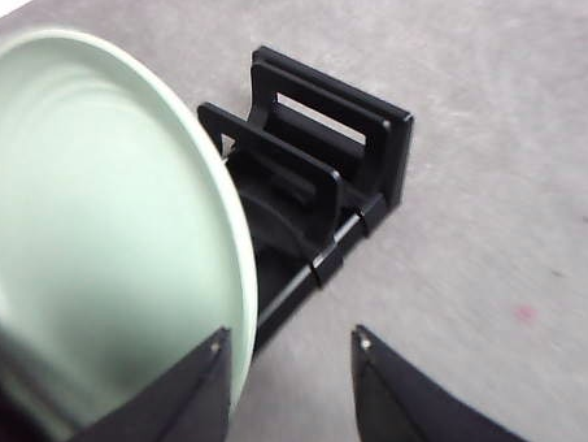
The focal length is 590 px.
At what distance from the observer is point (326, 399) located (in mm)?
317

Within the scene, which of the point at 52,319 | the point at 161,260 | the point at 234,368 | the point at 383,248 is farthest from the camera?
the point at 383,248

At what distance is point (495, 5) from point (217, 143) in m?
0.32

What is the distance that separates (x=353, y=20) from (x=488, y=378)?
1.142 ft

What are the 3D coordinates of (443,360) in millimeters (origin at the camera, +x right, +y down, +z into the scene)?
(83, 77, 326)

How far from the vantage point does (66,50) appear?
0.25 meters

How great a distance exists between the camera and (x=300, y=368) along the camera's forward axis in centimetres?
32.9

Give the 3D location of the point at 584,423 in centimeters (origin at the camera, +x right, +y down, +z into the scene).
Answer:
(14.9, 10.3, 30.2)

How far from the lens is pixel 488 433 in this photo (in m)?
0.09

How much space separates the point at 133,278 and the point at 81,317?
0.119ft

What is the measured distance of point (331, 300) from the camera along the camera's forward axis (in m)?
0.35

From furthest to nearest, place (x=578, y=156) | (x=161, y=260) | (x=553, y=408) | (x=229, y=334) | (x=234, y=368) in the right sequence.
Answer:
(x=578, y=156) > (x=553, y=408) > (x=161, y=260) > (x=234, y=368) > (x=229, y=334)

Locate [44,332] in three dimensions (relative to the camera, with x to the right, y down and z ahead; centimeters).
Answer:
(-11.9, 5.3, 28.3)

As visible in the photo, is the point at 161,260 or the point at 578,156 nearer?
the point at 161,260

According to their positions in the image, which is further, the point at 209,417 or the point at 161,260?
the point at 161,260

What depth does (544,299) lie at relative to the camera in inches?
13.70

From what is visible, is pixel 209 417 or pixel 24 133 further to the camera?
pixel 24 133

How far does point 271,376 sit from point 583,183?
9.79 inches

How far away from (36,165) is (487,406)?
0.25 metres

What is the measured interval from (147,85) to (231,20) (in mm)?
334

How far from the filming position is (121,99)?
0.826 ft

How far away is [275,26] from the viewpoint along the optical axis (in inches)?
21.06

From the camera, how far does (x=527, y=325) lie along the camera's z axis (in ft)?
1.11
